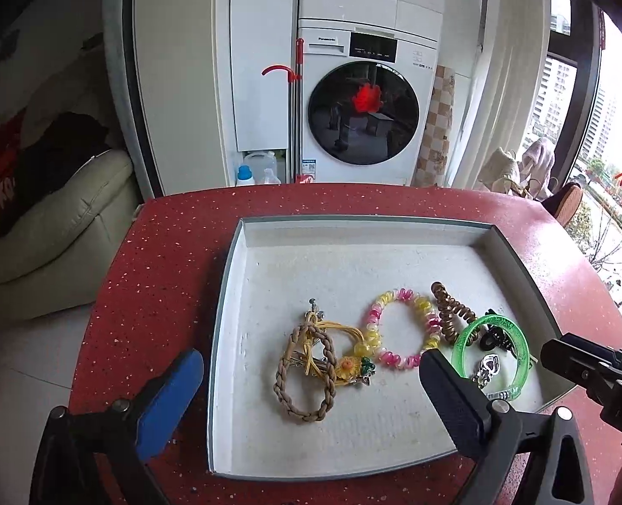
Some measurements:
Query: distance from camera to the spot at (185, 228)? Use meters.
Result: 0.290
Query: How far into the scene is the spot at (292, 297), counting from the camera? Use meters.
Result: 0.217
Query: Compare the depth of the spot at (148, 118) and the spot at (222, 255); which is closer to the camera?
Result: spot at (222, 255)
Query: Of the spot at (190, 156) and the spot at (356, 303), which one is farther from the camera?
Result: spot at (190, 156)
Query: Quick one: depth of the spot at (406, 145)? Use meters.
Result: 1.119
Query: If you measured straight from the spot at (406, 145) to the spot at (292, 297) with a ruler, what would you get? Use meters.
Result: 1.160
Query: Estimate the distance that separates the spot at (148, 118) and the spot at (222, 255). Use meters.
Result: 0.744
